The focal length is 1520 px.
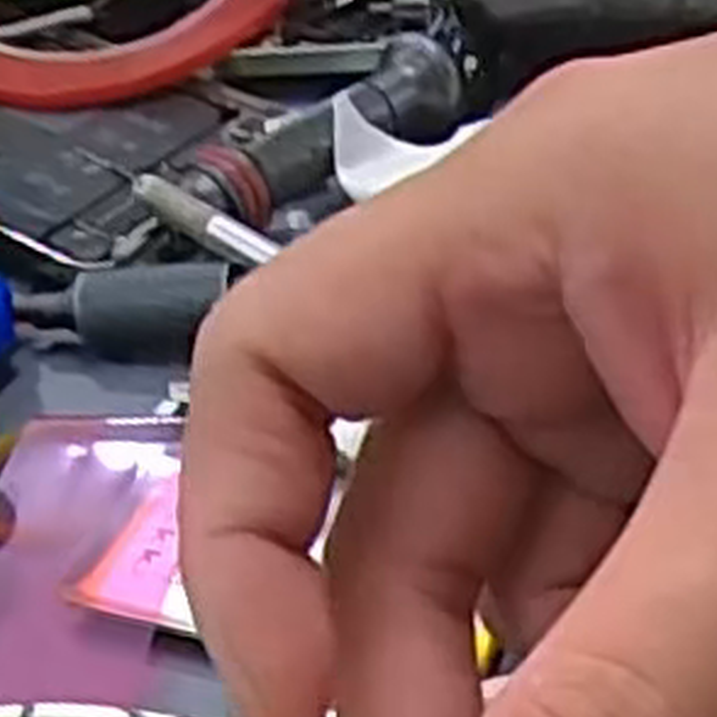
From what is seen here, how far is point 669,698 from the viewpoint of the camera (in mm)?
157

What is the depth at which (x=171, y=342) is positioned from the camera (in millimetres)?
323

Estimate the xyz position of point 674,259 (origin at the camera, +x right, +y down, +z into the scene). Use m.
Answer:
(0.035, -0.011, 0.168)

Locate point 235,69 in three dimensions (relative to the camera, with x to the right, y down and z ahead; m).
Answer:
(-0.033, -0.076, 0.408)

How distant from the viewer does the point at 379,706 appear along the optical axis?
193 mm

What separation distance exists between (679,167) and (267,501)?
6.3 centimetres

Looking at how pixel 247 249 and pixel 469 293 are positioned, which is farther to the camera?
pixel 247 249

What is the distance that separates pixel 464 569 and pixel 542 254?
0.048 metres

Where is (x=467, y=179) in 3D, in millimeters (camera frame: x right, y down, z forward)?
(13, -21, 181)

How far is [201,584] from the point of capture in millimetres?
185

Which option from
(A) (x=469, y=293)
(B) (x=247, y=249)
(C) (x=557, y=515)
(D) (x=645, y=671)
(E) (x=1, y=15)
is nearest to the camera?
(D) (x=645, y=671)

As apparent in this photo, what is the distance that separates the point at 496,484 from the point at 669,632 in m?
0.046

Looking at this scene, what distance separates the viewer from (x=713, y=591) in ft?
0.510

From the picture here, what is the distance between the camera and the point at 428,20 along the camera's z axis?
16.14 inches

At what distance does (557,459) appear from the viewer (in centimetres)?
20.3

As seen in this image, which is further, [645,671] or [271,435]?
[271,435]

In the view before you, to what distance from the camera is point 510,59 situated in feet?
1.270

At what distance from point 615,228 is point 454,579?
0.055 m

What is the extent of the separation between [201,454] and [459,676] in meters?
0.045

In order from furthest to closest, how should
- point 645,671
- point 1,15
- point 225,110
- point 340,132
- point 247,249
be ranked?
point 1,15, point 225,110, point 340,132, point 247,249, point 645,671

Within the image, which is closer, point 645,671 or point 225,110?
point 645,671

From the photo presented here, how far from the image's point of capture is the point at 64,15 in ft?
1.421
